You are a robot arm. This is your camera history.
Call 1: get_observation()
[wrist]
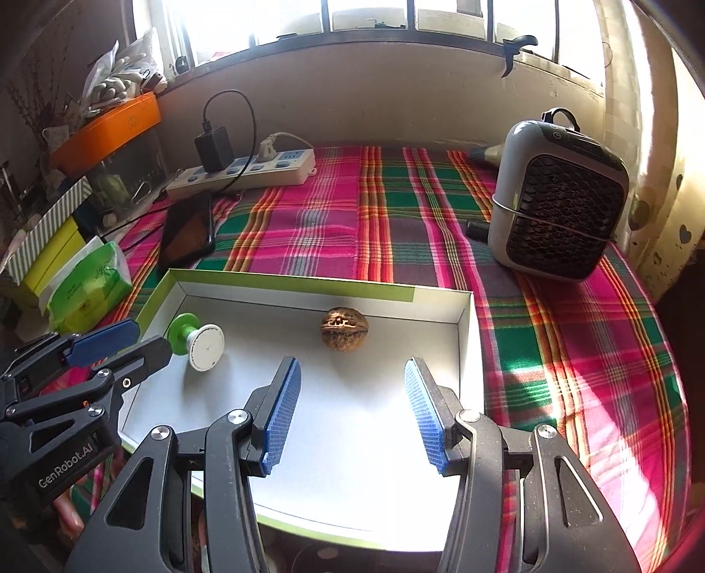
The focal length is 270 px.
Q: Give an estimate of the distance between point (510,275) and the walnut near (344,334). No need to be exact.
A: 0.16 metres
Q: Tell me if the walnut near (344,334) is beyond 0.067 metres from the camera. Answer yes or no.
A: Yes
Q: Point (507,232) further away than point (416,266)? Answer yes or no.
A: No
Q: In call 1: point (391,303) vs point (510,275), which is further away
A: Point (510,275)
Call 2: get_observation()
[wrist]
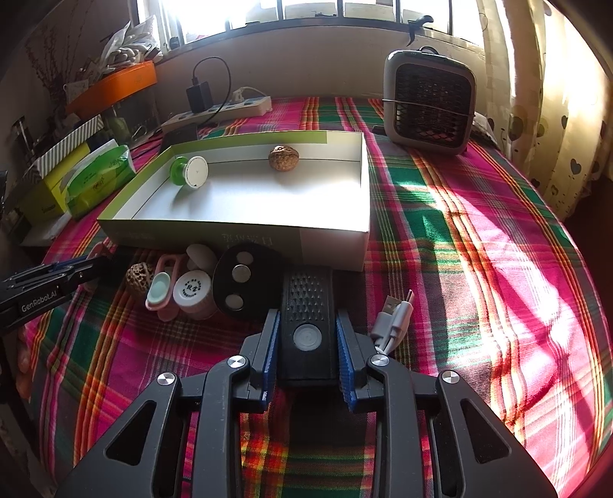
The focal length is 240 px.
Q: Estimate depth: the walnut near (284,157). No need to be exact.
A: 0.21 metres
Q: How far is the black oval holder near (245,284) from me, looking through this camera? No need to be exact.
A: 0.12 metres
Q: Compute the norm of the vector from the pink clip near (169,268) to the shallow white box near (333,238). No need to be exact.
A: 0.11 metres
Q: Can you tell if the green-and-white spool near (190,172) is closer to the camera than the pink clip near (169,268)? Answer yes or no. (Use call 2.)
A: No
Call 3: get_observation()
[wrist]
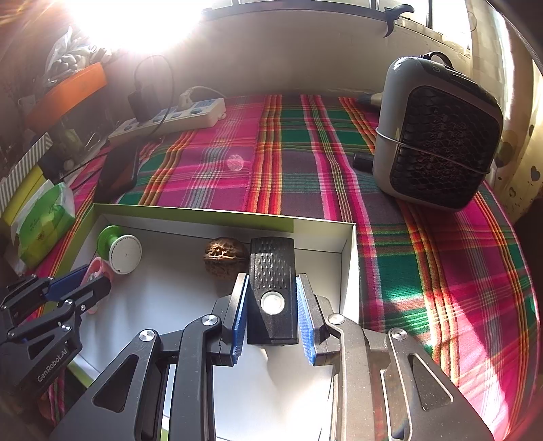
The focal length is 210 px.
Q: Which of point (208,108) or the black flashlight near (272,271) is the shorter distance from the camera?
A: The black flashlight near (272,271)
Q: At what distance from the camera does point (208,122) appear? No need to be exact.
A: 0.29 metres
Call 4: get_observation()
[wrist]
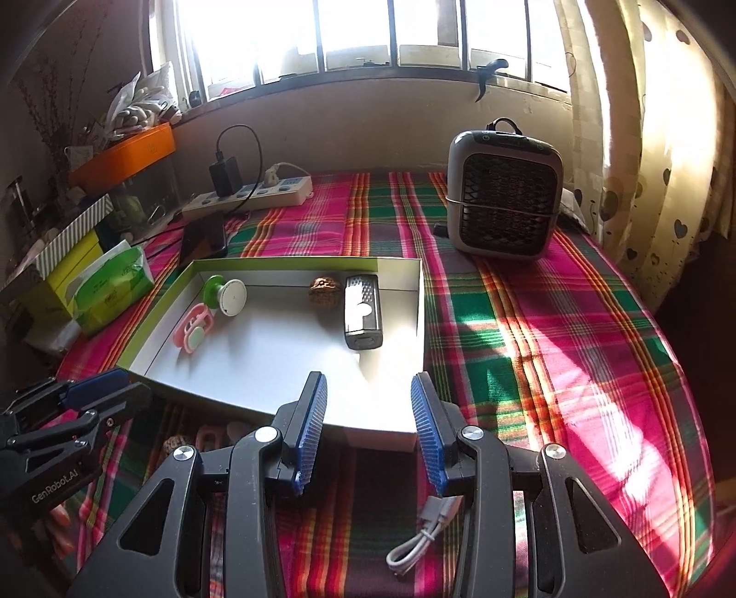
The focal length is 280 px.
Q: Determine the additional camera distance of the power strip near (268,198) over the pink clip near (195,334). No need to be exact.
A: 0.20 metres
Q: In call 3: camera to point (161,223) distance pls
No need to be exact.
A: 0.16 metres
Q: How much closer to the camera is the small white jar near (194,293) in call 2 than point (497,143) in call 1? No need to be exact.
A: 0.27 metres
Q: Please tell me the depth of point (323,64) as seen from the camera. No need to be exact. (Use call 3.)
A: 0.32 metres
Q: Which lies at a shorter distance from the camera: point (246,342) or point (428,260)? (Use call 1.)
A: Point (246,342)
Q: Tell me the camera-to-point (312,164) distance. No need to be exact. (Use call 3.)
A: 0.21 metres
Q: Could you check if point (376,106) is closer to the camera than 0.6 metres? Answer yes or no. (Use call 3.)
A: Yes
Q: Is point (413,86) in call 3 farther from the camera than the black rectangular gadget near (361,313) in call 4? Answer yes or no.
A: No
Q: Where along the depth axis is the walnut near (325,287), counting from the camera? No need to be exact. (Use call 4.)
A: 0.23 metres
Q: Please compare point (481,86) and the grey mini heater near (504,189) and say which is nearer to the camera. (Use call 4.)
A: The grey mini heater near (504,189)
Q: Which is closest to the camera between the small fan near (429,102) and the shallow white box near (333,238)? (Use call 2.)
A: The shallow white box
